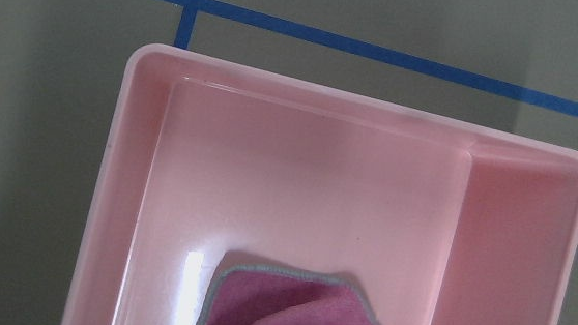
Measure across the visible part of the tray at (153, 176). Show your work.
Physical span ≈ 24.3 cm
Edge pixels: (93, 199), (557, 316)
Apparent span = sqrt((557 - 93)^2 + (316 - 199)^2) = 479 px
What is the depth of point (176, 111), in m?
0.330
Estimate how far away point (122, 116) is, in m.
0.232
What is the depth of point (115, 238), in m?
0.281
